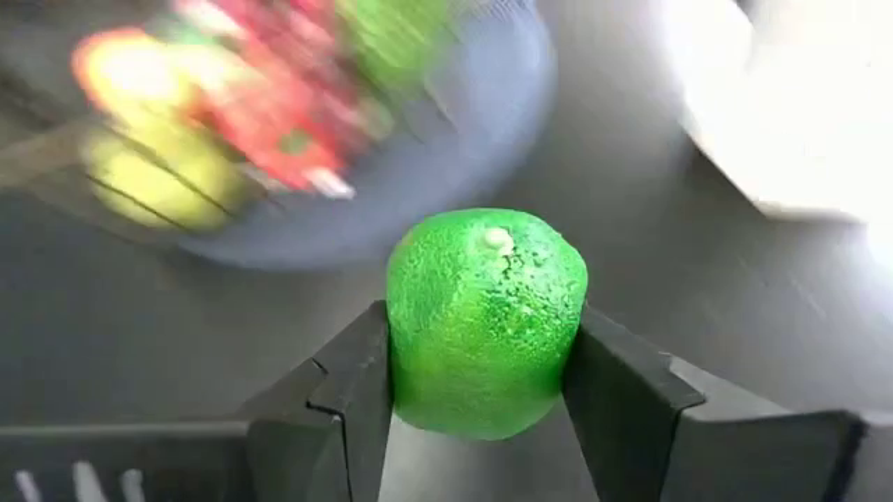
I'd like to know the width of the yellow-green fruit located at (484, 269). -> Around 37 millimeters, I'd say.
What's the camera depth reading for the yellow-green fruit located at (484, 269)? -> Close to 83 millimeters.
